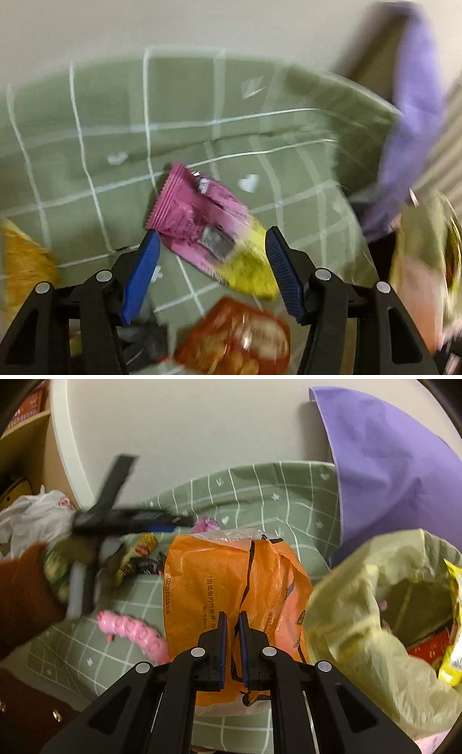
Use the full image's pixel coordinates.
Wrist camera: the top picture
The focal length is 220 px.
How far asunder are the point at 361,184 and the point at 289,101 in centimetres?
19.5

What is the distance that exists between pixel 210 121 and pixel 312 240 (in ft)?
0.502

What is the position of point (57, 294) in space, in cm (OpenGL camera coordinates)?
(-6.6, -4.3, -5.8)

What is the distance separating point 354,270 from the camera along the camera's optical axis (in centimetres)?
23.8

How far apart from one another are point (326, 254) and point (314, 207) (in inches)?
2.43

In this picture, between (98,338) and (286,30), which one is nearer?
(98,338)

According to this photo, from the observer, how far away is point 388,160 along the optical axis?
23.0 cm

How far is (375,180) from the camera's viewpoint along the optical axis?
251mm

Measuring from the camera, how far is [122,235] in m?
0.152

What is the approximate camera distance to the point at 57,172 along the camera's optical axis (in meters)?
0.119

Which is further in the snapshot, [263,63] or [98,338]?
[263,63]

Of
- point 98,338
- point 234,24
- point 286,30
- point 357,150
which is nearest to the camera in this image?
point 98,338

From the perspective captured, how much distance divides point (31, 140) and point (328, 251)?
0.285m

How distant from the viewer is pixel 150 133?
0.436 feet

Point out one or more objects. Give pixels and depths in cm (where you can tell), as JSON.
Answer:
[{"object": "white table", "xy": [178, 5], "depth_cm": 9.5}, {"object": "purple cloth", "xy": [411, 123]}, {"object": "orange-yellow packet", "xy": [24, 263]}, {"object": "green checked cloth", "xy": [99, 123], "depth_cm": 11.5}, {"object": "red snack packet", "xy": [235, 342], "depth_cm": 14.6}]

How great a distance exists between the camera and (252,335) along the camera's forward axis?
0.156m

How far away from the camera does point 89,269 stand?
129mm

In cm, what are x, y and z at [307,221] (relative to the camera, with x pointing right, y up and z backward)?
(7.4, -3.3, -20.3)
